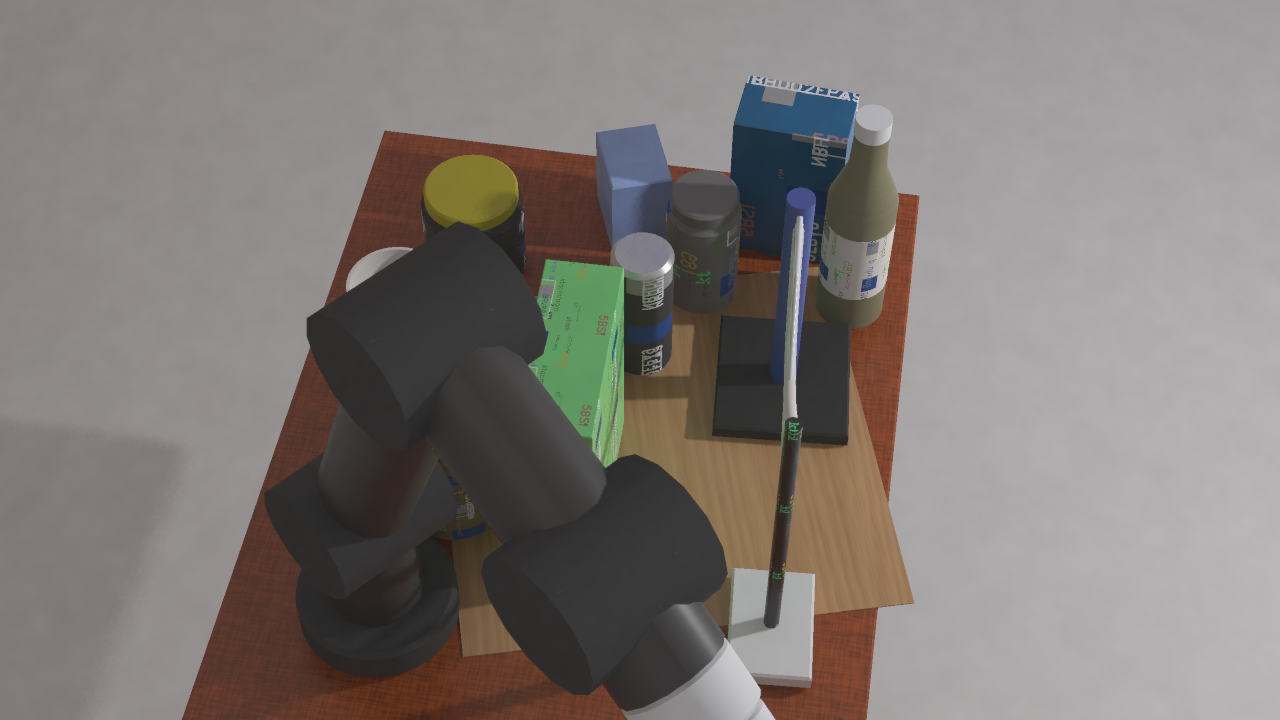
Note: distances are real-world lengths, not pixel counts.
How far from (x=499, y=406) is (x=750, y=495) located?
55.0cm

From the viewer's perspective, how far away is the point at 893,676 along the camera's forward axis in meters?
2.293

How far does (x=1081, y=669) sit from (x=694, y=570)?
1315mm

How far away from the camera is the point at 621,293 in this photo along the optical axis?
1.520 meters

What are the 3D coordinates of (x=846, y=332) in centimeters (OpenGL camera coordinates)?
(18.1, 2.4, -171.6)

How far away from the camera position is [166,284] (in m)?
2.661

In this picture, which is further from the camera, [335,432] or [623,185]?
[623,185]

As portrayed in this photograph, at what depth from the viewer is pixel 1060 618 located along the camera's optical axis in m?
2.343

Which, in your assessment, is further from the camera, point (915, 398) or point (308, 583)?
point (915, 398)

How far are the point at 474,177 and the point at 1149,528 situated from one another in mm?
1115

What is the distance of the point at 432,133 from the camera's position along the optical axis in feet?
9.331

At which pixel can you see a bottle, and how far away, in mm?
(859, 226), 1633 mm

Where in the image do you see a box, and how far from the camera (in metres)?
[787,155], 1.691 metres

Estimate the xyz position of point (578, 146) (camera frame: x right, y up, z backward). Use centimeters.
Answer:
(-8.9, 30.8, -283.0)

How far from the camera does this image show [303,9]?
9.872 ft

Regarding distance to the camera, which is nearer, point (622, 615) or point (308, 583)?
point (622, 615)

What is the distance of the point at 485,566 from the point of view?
111.4 centimetres

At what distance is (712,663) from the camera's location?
1.110 meters

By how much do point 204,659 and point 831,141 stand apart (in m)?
0.668
